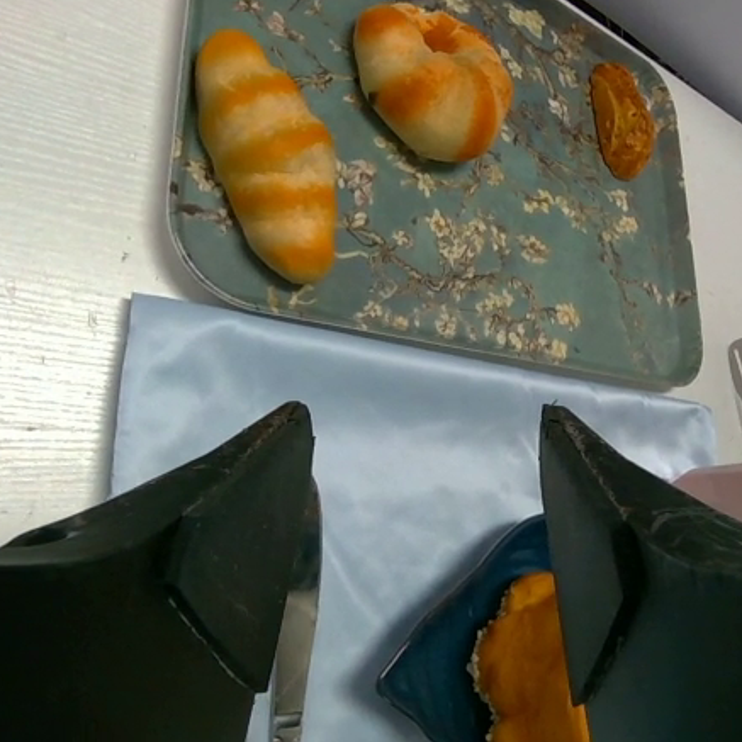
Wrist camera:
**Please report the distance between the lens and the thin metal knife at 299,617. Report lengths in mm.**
316 mm

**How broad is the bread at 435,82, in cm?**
10.6 cm

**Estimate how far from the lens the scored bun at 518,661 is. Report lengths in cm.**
33.7 cm

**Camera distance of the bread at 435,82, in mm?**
383 mm

